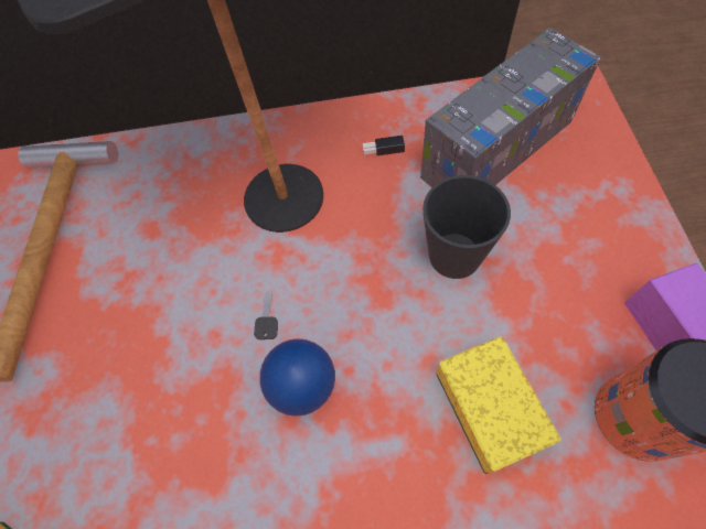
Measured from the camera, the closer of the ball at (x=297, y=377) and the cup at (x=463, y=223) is the ball.
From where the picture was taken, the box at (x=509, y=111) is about 18.5 inches away.
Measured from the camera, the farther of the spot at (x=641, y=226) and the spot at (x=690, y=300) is the spot at (x=641, y=226).
